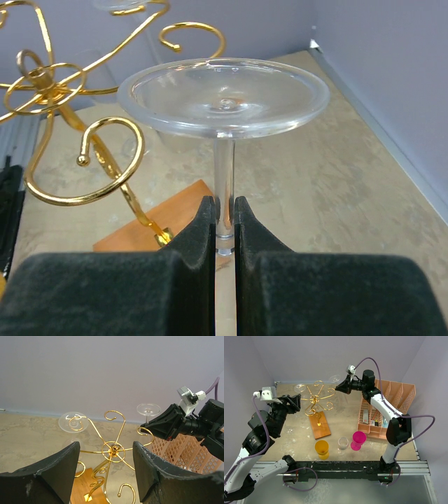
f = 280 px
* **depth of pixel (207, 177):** 0.52 meters
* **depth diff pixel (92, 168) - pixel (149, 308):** 0.54 meters
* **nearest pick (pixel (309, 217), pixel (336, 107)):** pixel (309, 217)
